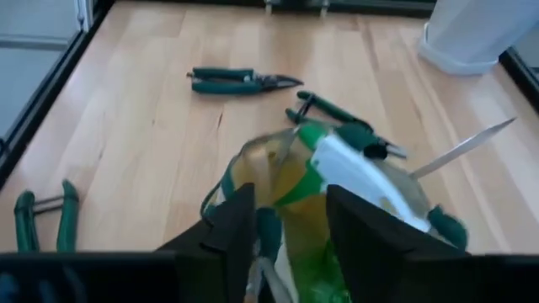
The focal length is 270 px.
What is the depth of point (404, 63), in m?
0.466
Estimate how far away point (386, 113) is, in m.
0.398
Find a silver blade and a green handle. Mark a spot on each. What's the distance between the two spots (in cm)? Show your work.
Silver blade: at (474, 141), depth: about 37.1 cm
Green handle: at (205, 72), depth: about 40.4 cm
Offset across the image: about 39.1 cm
Depth offset = 40.4 - 37.1 = 3.3 cm
Total distance = sqrt(offset across the image^2 + depth offset^2) = sqrt(39.1^2 + 3.3^2) = 39.2 cm
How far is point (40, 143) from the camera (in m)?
0.337
